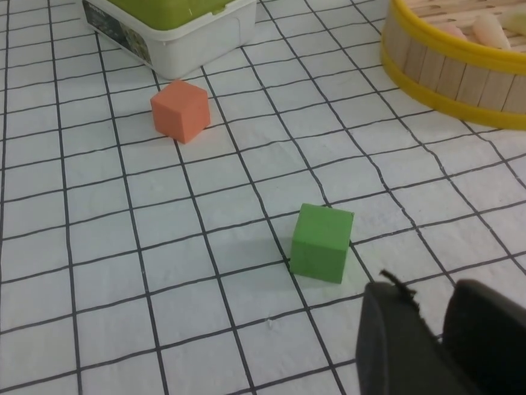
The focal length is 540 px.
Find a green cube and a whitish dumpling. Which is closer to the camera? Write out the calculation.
Green cube: pixel (323, 224), depth: about 34.7 cm
Whitish dumpling: pixel (524, 19), depth: about 49.0 cm
Depths: 34.7 < 49.0
Closer to the camera: green cube
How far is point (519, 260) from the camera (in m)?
0.358
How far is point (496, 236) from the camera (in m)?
0.373
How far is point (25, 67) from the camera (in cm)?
57.4
